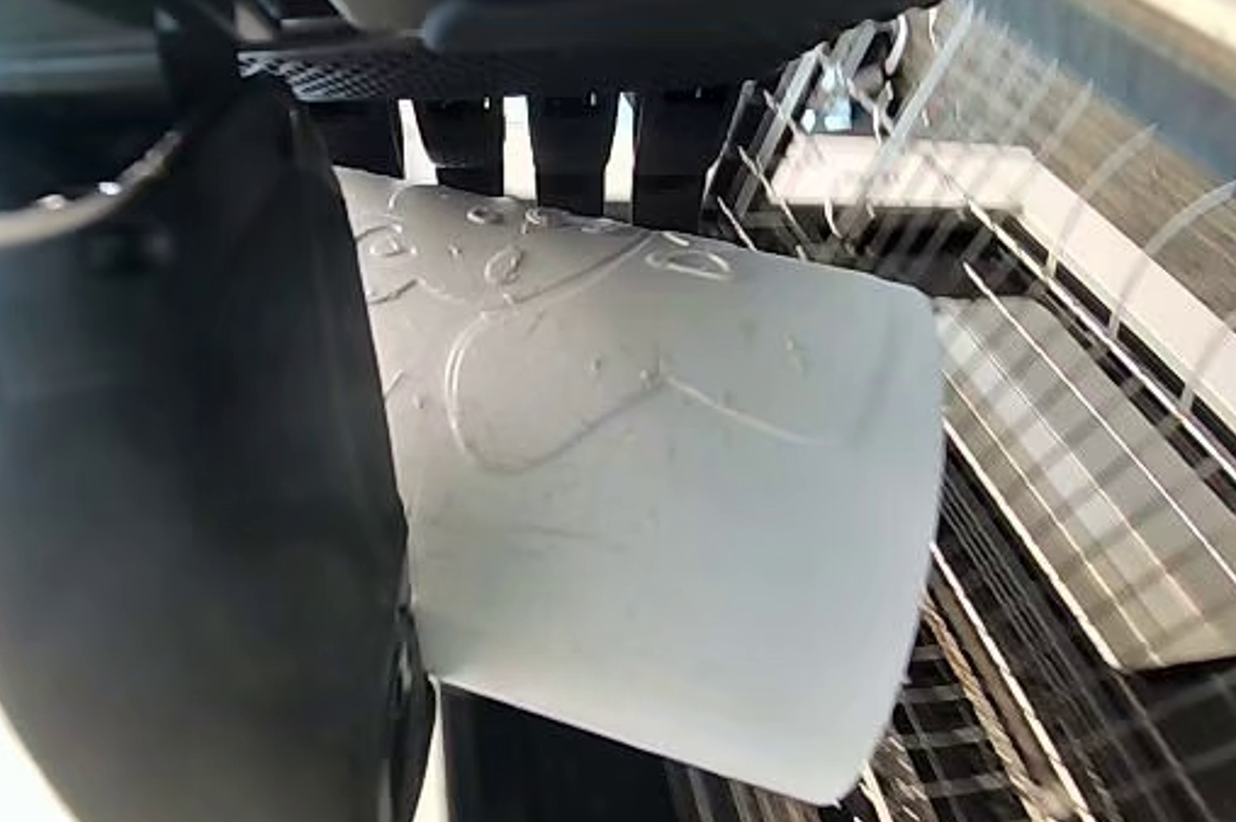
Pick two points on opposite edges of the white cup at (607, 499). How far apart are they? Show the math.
True size ~ 5.8 cm
Endpoints: (562, 721), (662, 233)
Size in the image = sqrt((662 - 562)**2 + (721 - 233)**2) = 498 px
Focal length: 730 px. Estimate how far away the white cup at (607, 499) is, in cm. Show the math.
Depth = focal length * true size / size in the image = 730 * 5.8 / 498 = 8.5 cm
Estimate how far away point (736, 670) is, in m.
0.073
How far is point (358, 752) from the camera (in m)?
0.065
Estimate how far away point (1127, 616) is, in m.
0.402
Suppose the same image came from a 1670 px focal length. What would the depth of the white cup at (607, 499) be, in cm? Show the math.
Depth = focal length * true size / size in the image = 1670 * 5.8 / 498 = 19.4 cm
